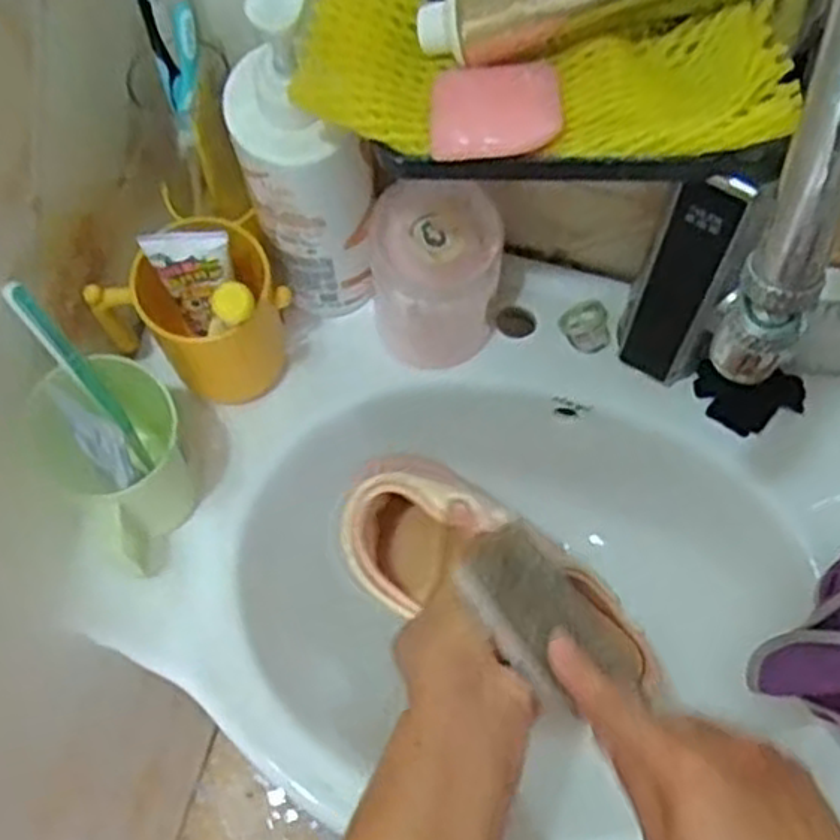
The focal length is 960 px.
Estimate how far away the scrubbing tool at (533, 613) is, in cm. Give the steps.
Edges: (499, 526), (638, 690)
Physical span across the view ≈ 10.4 cm
Span in the image = √((638 - 499)² + (690 - 526)²) = 215 px
Distance from the camera = focal length × physical span / span in the image = 960 × 10.4 / 215 = 46.4 cm
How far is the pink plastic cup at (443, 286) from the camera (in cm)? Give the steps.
Edges: (434, 180), (434, 369)
Physical span across the view ≈ 12.4 cm
Span in the image = 369 - 180 = 189 px
Distance from the camera = focal length × physical span / span in the image = 960 × 12.4 / 189 = 63.0 cm
